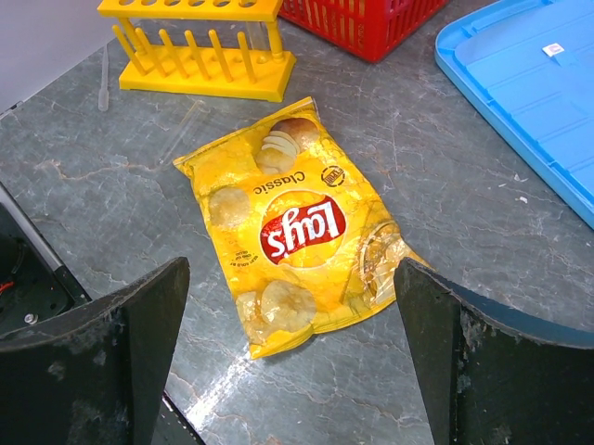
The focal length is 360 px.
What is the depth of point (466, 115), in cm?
40.3
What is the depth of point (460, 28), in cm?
45.1
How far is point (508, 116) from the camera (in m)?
0.390
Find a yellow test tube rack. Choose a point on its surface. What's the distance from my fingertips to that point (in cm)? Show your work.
Where the fingertips would meet: pixel (290, 266), depth: about 14.9 cm
Yellow test tube rack: pixel (244, 73), depth: about 46.2 cm
Ahead = object depth - fingertip depth = 46.2 - 14.9 = 31.3 cm
Right of the fingertips: about -6.3 cm
Down from the fingertips: about -20.9 cm
Total distance = sqrt(ahead^2 + right^2 + down^2) = sqrt(31.3^2 + (-6.3)^2 + (-20.9)^2) = 38.2 cm
